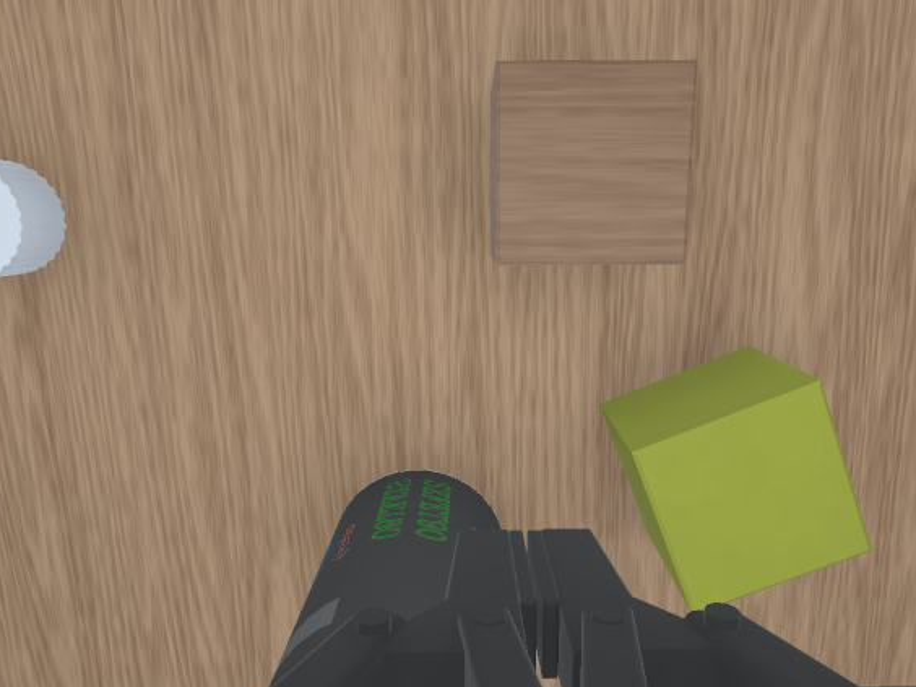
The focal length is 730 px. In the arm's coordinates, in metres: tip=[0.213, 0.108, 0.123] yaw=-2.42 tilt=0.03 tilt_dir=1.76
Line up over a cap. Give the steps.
Cap: pixel (4, 220)
Where the gripper would land: (496, 381)
Error right in the image: about -0.159 m
Error up in the image: about 0.059 m
Image right, in the arm's axes = (cos(yaw), sin(yaw)) = (cos(-2.42), sin(-2.42)) = (-0.751, -0.661)
Image up, in the arm's axes = (-sin(yaw), cos(yaw)) = (0.661, -0.751)
Move = error right * image right + error up * image up = -0.159 * (-0.751, -0.661) + 0.059 * (0.661, -0.751) = (0.158, 0.061) m
New position = tip + move = (0.213, 0.108) + (0.158, 0.061) = (0.371, 0.169) m
Distance to move = sqrt(0.158^2 + 0.061^2) = 0.169 m
Already lined up (within 0.02 m)? 0.169 >= 0.02, so no
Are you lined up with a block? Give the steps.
Block: pixel (738, 475)
Where the gripper would land: (496, 381)
Error right in the image: about 0.070 m
Error up in the image: about -0.015 m
Image right, in the arm's axes = (cos(yaw), sin(yaw)) = (cos(-2.42), sin(-2.42)) = (-0.751, -0.661)
Image up, in the arm's axes = (-sin(yaw), cos(yaw)) = (0.661, -0.751)
Move = error right * image right + error up * image up = 0.070 * (-0.751, -0.661) + (-0.015) * (0.661, -0.751) = (-0.062, -0.035) m
New position = tip + move = (0.213, 0.108) + (-0.062, -0.035) = (0.151, 0.073) m
Distance to move = sqrt((-0.062)^2 + (-0.035)^2) = 0.071 m
Lined up (within 0.02 m)? 0.071 >= 0.02, so no
